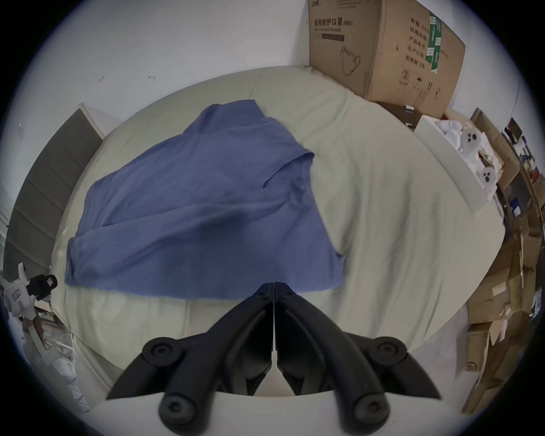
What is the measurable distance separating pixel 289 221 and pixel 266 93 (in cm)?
44.3

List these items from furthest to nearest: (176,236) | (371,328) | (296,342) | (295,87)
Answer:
1. (295,87)
2. (176,236)
3. (371,328)
4. (296,342)

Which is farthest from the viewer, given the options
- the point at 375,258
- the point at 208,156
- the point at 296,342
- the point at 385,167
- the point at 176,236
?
the point at 208,156

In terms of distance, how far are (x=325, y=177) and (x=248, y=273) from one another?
0.563ft

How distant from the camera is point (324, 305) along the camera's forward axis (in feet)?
0.501

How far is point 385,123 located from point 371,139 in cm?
12.5

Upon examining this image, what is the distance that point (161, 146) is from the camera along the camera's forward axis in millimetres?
326

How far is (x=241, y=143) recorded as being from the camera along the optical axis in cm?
28.1

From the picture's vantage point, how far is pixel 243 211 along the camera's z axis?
20.7cm

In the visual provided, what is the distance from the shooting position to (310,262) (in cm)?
17.2

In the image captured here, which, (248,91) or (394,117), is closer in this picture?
(394,117)

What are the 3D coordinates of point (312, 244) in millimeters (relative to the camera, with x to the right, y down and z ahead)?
(47, 30, 182)

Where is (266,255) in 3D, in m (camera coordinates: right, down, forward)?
(-0.007, 0.042, 0.180)

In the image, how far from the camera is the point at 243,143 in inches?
11.06

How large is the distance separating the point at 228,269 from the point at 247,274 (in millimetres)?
23

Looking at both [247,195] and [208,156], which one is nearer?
[247,195]

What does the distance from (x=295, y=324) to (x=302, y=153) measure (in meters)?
0.240

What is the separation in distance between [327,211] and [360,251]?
0.067 meters

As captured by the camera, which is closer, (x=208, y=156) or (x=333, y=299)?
(x=333, y=299)

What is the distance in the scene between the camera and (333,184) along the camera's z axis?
0.222 meters

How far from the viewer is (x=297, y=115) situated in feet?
1.051

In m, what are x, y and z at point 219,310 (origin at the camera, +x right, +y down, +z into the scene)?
(-0.060, 0.104, 0.158)

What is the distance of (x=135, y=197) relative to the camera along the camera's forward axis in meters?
0.254
